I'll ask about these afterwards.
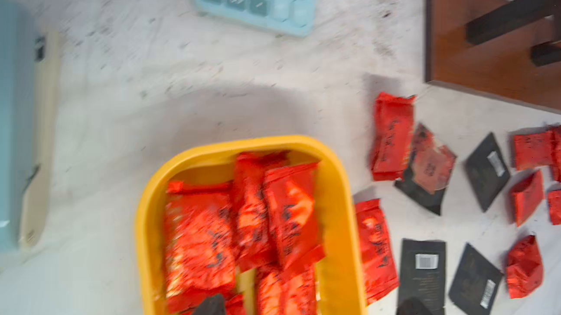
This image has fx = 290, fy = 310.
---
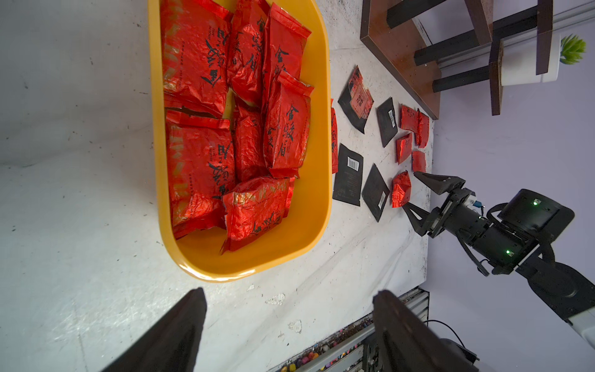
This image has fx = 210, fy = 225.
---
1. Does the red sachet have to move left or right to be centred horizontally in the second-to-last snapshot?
Left.
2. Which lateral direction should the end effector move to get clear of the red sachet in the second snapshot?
Right.
